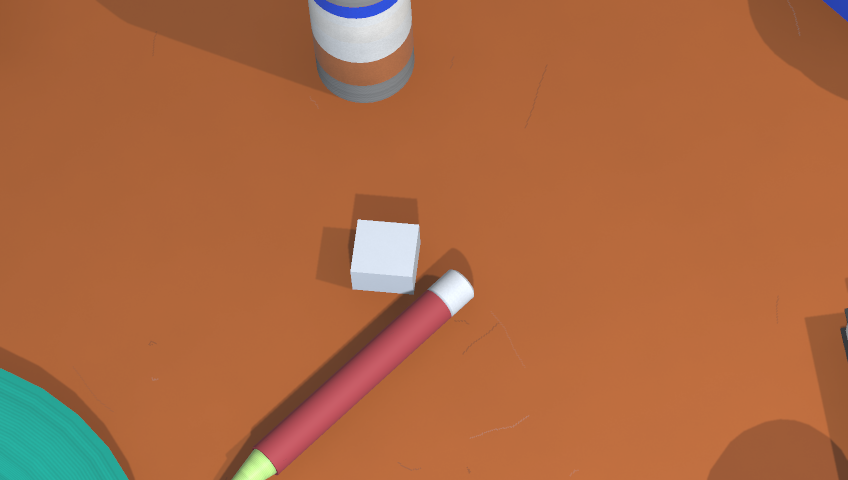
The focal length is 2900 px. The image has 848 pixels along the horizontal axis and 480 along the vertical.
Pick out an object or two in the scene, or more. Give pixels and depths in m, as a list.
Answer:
- marker (357, 377): 1.226 m

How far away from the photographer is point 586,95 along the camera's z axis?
1.30 m

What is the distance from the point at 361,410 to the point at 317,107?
0.497ft

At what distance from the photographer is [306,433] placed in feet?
3.99

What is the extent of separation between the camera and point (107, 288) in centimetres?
126.7

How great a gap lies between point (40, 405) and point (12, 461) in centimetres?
2.6

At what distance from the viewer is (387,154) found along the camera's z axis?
1294mm

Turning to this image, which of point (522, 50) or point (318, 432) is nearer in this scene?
point (318, 432)

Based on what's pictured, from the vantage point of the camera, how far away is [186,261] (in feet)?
4.17

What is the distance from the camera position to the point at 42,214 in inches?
50.61

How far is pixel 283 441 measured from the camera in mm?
1213

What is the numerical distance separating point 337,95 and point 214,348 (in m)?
0.14

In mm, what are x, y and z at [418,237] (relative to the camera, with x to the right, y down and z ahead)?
(-2, -1, 1260)

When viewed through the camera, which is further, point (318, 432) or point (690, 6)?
point (690, 6)

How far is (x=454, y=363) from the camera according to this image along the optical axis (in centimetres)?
124.4

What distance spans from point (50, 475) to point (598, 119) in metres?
0.29

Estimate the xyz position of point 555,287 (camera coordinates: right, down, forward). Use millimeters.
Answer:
(57, 21, 1260)
